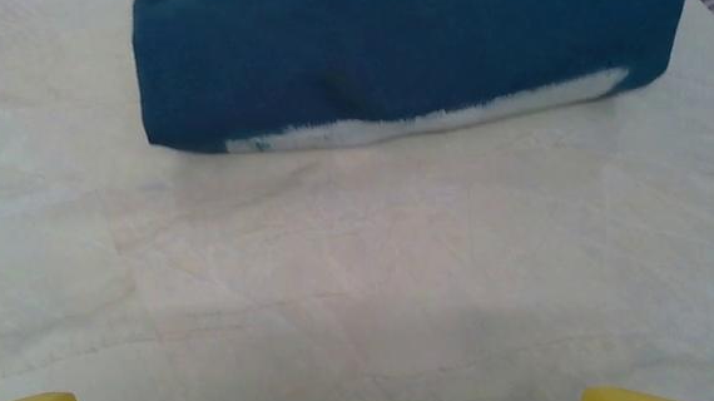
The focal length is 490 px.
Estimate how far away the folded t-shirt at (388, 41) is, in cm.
21.3
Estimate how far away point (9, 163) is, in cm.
23.2
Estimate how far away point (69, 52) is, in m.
0.288
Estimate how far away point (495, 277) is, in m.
0.185
